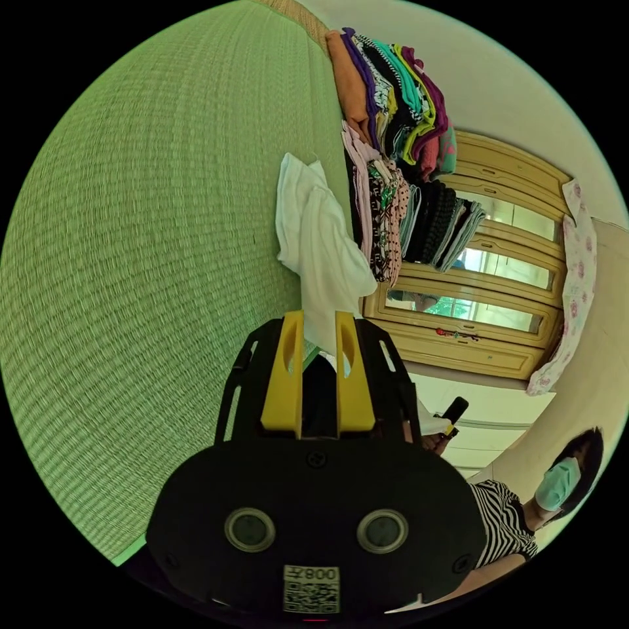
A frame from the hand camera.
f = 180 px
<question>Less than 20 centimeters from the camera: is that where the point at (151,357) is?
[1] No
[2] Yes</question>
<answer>2</answer>
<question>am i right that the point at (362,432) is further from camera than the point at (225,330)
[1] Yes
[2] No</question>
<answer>2</answer>
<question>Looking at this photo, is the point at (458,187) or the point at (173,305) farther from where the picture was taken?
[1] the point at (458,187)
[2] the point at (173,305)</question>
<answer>1</answer>
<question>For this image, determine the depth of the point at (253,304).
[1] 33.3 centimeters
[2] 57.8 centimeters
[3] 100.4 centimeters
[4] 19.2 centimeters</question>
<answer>4</answer>
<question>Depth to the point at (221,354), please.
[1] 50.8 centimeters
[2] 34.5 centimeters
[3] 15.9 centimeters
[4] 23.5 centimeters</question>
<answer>3</answer>
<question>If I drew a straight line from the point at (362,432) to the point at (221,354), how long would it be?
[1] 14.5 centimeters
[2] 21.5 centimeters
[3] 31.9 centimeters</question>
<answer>1</answer>
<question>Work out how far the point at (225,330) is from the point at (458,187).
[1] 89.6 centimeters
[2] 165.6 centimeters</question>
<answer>2</answer>
